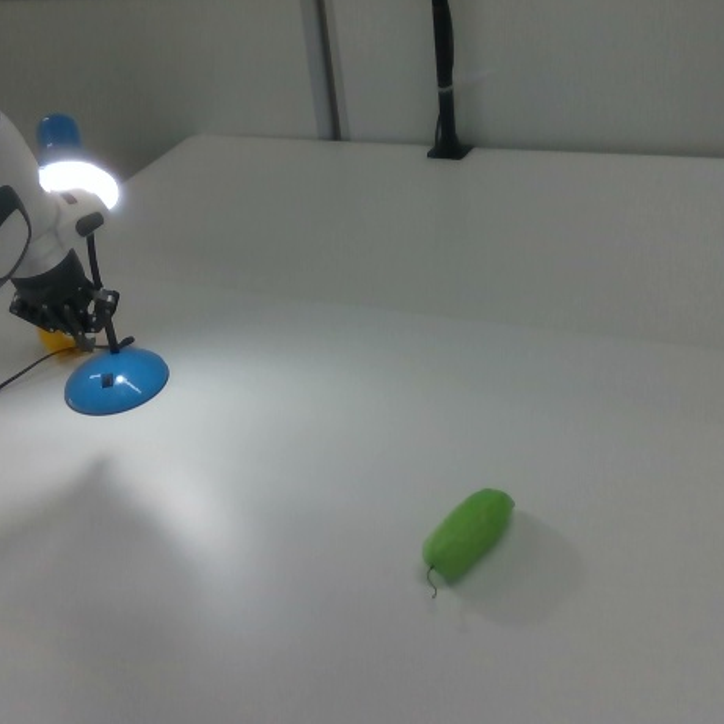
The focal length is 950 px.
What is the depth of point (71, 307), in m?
1.071
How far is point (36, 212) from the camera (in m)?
0.947
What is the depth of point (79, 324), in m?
1.100
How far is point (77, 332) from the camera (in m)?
1.123
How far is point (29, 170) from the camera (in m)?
0.916
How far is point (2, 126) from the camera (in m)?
0.878
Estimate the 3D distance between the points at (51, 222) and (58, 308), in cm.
14.8
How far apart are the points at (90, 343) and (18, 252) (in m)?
0.265
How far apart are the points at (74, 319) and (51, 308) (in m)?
0.030
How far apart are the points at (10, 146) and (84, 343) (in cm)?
31.4
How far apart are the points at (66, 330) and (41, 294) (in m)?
0.103
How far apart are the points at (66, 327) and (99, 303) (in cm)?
6.2
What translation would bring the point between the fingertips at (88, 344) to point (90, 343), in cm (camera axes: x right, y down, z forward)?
0.6, -0.2, -1.7
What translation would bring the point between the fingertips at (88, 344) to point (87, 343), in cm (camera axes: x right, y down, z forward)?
0.3, -0.2, -2.1
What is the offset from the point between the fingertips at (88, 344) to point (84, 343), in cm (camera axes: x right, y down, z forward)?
0.0, -0.2, -2.3
